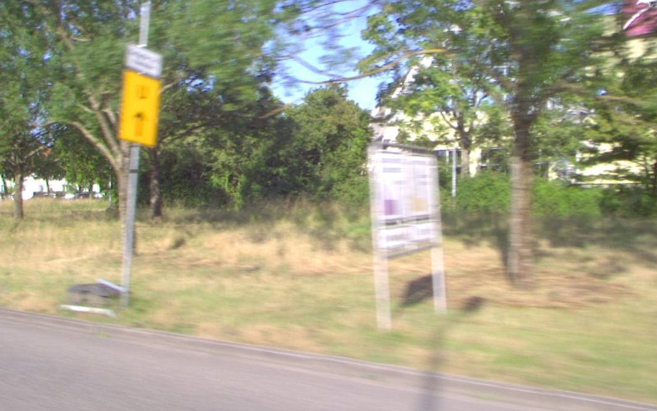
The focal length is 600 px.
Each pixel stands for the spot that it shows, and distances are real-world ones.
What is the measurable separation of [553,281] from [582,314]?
2.59m

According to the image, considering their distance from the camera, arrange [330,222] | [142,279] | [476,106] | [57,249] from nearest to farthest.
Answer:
1. [142,279]
2. [57,249]
3. [330,222]
4. [476,106]

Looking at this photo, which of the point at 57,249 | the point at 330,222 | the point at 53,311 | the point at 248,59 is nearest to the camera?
the point at 53,311

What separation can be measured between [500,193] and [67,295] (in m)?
23.1

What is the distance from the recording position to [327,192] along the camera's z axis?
33.9 meters

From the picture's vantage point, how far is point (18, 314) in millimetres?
7740

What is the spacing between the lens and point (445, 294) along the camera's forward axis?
9.30 meters

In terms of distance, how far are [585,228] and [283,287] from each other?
33.3 feet

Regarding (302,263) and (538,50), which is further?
(302,263)

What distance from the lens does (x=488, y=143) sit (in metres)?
28.4

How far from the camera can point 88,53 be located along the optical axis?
9.21m

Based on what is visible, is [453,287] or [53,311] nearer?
[53,311]

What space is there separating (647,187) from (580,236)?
11579 millimetres

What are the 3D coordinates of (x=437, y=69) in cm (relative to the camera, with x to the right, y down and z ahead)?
(488, -592, 2747)

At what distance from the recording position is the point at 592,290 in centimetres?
936

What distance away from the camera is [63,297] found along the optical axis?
828 centimetres

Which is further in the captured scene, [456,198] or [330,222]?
[456,198]

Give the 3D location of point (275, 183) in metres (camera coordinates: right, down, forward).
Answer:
(-3.20, -1.28, 36.20)

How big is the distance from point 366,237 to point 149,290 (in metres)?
7.35

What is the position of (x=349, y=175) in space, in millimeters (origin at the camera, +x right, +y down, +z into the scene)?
(1153, -1621, 33391)

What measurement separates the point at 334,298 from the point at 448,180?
71.9ft

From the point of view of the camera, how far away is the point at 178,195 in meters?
40.9

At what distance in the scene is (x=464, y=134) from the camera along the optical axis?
29.9m
